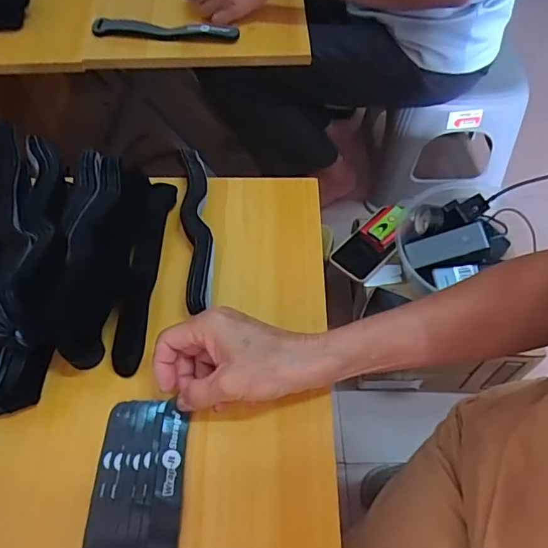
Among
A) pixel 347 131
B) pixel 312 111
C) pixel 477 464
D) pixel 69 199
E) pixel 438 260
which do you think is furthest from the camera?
pixel 347 131

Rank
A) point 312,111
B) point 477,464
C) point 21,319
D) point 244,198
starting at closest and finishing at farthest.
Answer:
point 21,319, point 477,464, point 244,198, point 312,111

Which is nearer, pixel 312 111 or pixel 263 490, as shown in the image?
pixel 263 490

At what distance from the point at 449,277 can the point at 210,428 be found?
0.528 metres

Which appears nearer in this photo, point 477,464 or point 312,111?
point 477,464

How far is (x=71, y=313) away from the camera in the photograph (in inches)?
14.17

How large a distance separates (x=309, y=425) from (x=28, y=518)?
208 mm

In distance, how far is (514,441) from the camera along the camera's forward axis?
1.062ft

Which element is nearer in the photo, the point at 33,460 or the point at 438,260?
the point at 33,460

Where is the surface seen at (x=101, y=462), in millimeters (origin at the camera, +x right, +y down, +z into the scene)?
(-124, 136, 342)

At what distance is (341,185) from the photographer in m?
1.142

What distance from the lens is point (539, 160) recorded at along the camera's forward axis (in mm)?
1834

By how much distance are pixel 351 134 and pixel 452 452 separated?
846 millimetres

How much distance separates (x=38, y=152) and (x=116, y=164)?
0.064 meters

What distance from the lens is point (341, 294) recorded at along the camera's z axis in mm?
939

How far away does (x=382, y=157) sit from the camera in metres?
1.124

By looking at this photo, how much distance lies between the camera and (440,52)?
740 millimetres

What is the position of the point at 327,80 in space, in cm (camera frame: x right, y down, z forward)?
(8.8, -31.4, 77.1)

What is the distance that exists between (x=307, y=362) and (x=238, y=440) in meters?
0.087

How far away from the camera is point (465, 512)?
373mm

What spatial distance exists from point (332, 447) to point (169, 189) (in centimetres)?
28.7

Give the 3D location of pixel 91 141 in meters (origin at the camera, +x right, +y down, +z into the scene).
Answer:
(-0.540, -0.393, 1.406)

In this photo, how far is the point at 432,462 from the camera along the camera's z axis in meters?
0.415
